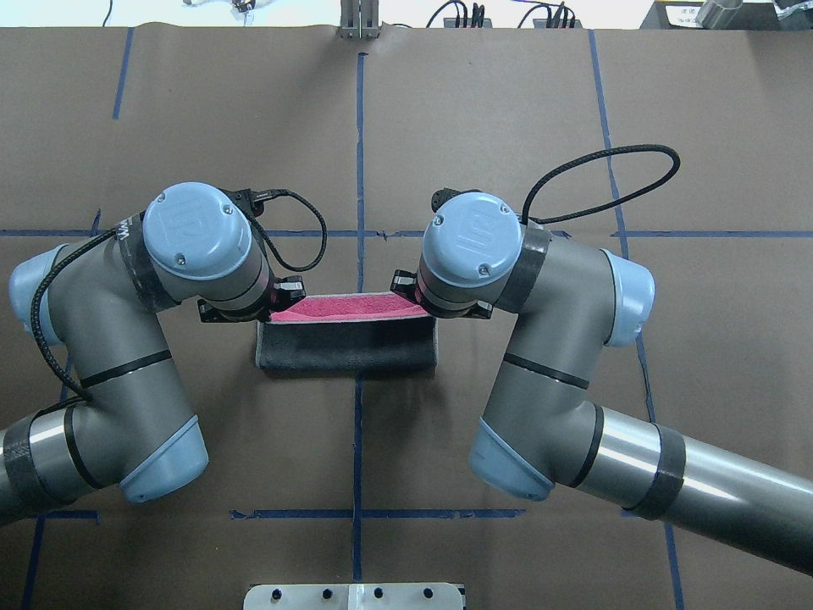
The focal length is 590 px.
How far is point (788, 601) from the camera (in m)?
0.73
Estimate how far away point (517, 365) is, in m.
0.50
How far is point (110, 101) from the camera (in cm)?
97.9
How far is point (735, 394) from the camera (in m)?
0.82
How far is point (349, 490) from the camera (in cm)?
76.5
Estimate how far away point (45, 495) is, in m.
0.47
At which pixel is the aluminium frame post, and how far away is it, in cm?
(359, 19), 98.9 cm
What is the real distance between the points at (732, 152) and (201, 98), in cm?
86.7
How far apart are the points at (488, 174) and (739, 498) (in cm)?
60.2
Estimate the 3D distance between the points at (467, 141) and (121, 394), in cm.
69.0
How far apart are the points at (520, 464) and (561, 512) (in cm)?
32.8
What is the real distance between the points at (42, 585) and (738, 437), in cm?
90.9
